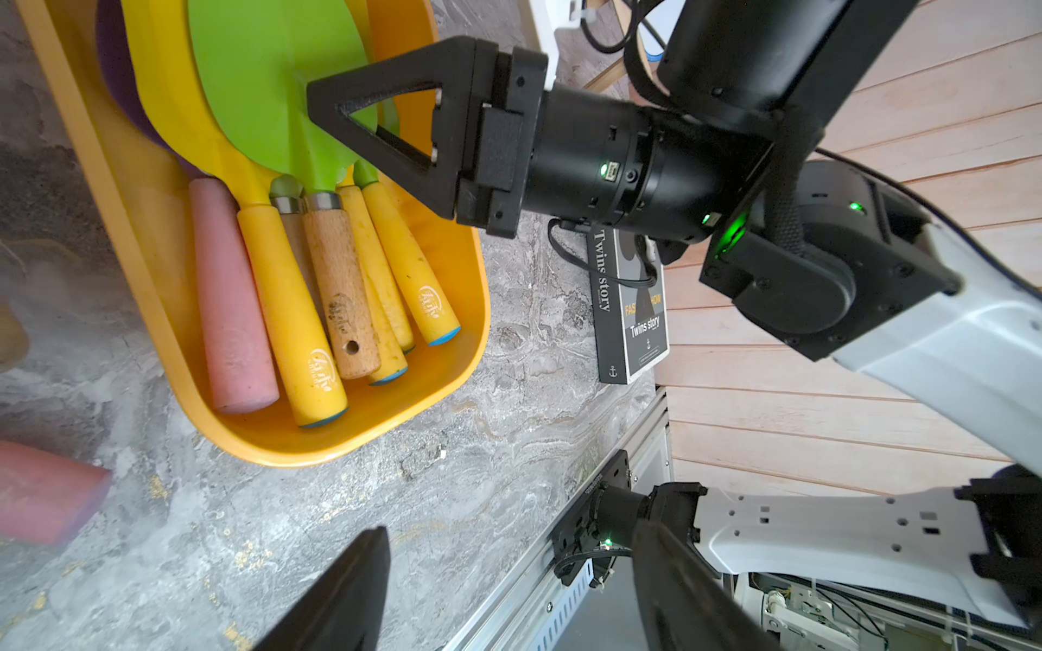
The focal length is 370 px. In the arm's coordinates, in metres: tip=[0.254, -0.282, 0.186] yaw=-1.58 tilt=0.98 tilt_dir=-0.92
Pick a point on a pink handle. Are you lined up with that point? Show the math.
Pink handle: pixel (244, 385)
Going straight down, the gripper lands at: (330, 465)
Gap right in the image ≈ -0.028 m
Gap up in the image ≈ 0.034 m
Image right, in the arm's axes = (cos(yaw), sin(yaw)) = (cos(-1.58), sin(-1.58)) = (-0.009, -1.000)
Image up, in the arm's axes = (-sin(yaw), cos(yaw)) = (1.000, -0.009)
Move = gap right × image right + gap up × image up = -0.028 × (-0.009, -1.000) + 0.034 × (1.000, -0.009) = (0.034, 0.028) m
New position = tip + move = (0.254, -0.282) + (0.034, 0.028) = (0.288, -0.254) m
Length of the move = √(0.034² + 0.028²) = 0.044 m
Lined up (within 0.02 m)? 0.044 ≥ 0.02, so no
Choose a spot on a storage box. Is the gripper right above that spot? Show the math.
Storage box: pixel (139, 184)
Going straight down, the gripper lands at: (330, 465)
Gap right in the image ≈ -0.061 m
Gap up in the image ≈ 0.115 m
Image right, in the arm's axes = (cos(yaw), sin(yaw)) = (cos(-1.58), sin(-1.58)) = (-0.009, -1.000)
Image up, in the arm's axes = (-sin(yaw), cos(yaw)) = (1.000, -0.009)
Move = gap right × image right + gap up × image up = -0.061 × (-0.009, -1.000) + 0.115 × (1.000, -0.009) = (0.116, 0.060) m
New position = tip + move = (0.254, -0.282) + (0.116, 0.060) = (0.370, -0.222) m
Length of the move = √(0.116² + 0.060²) = 0.131 m
Lined up (within 0.02 m)? 0.131 ≥ 0.02, so no
